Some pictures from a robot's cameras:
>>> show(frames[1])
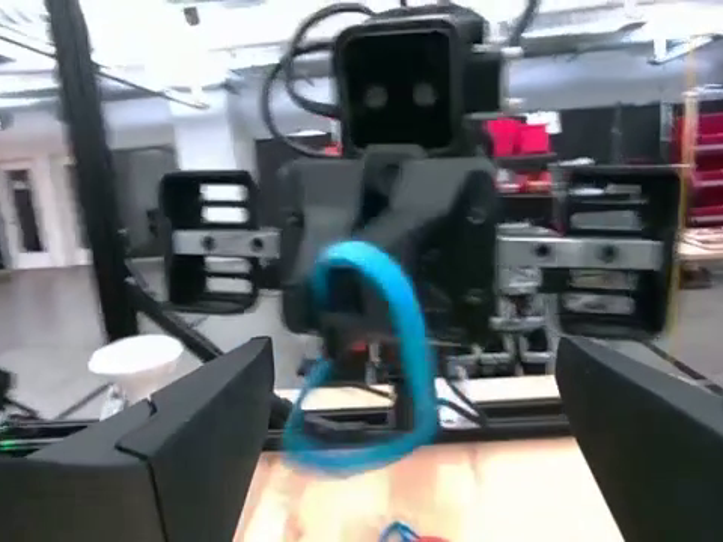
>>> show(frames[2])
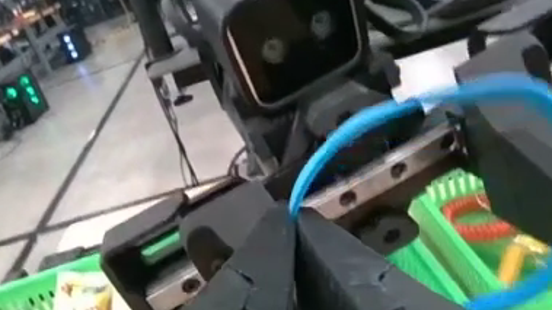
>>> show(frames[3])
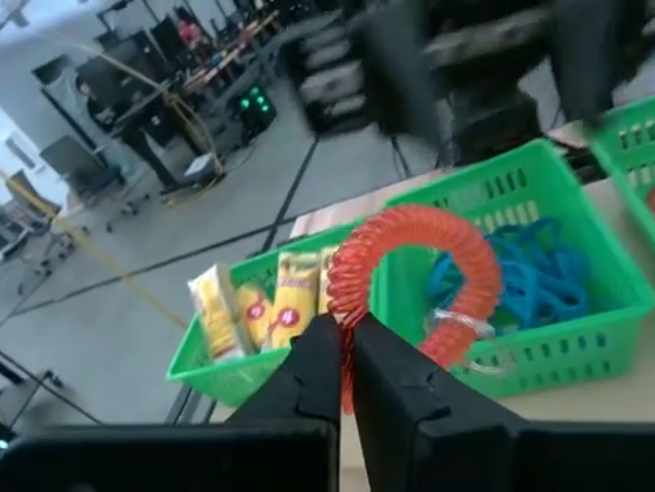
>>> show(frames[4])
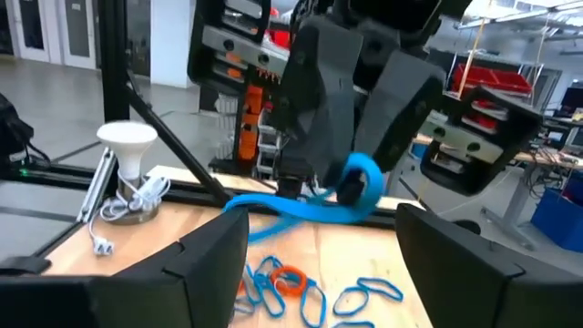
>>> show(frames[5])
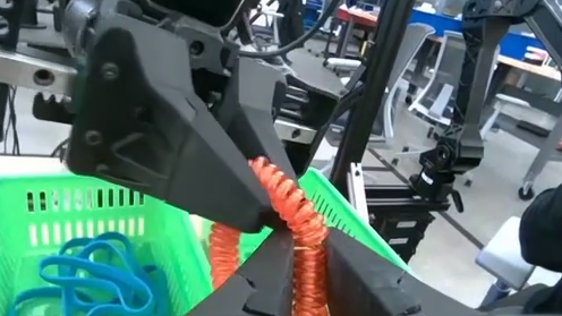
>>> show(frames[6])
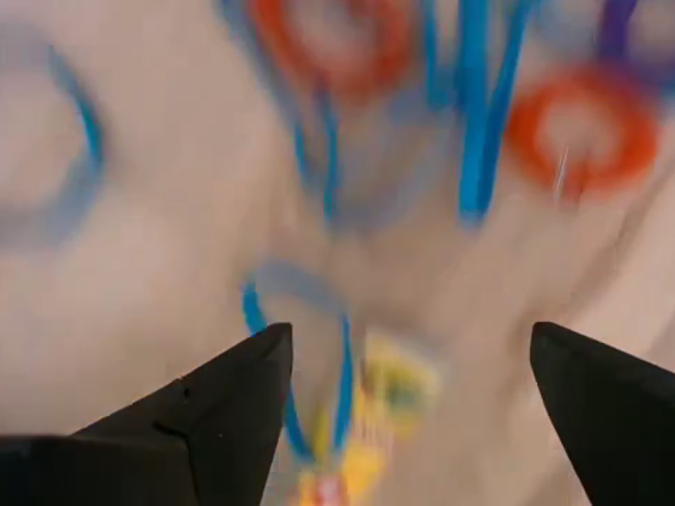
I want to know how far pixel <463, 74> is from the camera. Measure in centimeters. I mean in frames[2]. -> 14.7 cm
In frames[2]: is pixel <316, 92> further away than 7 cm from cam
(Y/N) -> Y
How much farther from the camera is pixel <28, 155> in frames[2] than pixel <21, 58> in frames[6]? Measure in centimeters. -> 352.2 cm
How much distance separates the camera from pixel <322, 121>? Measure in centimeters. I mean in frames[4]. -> 11.2 cm
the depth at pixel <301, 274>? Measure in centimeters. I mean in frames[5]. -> 9.7 cm
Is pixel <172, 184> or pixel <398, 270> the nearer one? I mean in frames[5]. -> pixel <398, 270>
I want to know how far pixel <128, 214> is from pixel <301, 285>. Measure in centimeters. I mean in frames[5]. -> 20.4 cm
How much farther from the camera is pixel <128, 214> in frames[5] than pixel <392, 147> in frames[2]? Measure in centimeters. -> 9.9 cm
